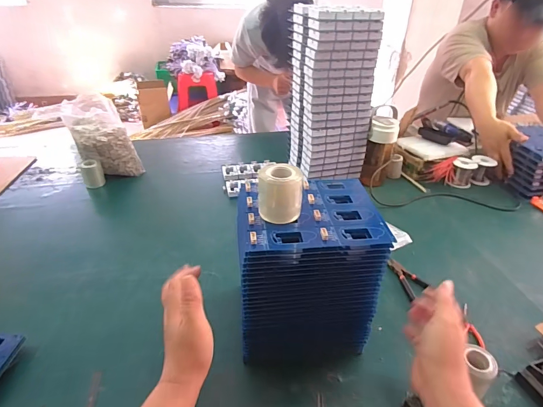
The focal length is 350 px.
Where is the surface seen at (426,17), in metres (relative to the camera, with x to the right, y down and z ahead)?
(1.002, -1.200, 2.267)

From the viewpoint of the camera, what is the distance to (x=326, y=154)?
0.92 metres

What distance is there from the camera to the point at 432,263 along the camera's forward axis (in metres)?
0.74

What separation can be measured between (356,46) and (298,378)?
0.69 metres

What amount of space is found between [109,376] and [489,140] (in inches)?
43.29

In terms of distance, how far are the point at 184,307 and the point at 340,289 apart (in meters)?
0.22

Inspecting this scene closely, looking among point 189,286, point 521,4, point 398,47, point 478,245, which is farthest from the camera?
point 398,47

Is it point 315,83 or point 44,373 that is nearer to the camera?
point 44,373

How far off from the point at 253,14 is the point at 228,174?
0.74 m

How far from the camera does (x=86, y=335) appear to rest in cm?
58.5

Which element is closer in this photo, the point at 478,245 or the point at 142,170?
the point at 478,245

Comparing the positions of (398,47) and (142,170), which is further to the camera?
(398,47)

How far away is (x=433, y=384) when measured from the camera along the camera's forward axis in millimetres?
376

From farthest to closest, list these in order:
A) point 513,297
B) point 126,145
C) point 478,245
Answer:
point 126,145 → point 478,245 → point 513,297

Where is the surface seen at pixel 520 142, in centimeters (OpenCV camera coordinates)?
(67.3, -16.5, 94.9)

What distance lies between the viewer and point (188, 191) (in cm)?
98.8

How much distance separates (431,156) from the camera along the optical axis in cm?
99.0

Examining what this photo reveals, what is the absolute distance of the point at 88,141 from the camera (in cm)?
92.7

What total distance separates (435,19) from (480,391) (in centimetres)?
243.7

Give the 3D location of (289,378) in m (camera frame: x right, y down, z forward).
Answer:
(0.026, 0.260, 0.525)

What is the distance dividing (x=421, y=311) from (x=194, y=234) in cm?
52.4

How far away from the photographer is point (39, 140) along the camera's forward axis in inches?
47.71

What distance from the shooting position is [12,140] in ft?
3.82
